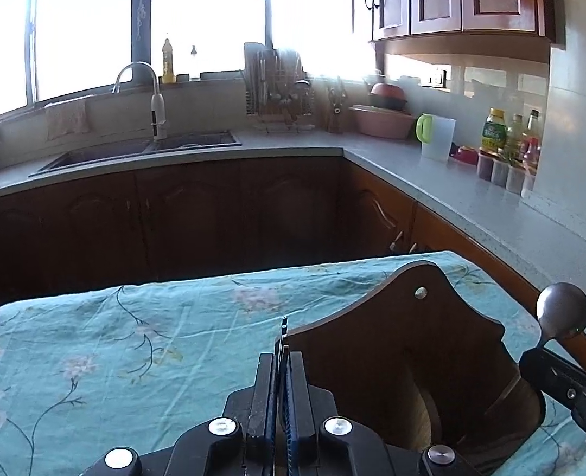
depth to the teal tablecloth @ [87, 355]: 12 inches
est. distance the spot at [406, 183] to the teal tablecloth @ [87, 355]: 30 inches
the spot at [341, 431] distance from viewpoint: 3 inches
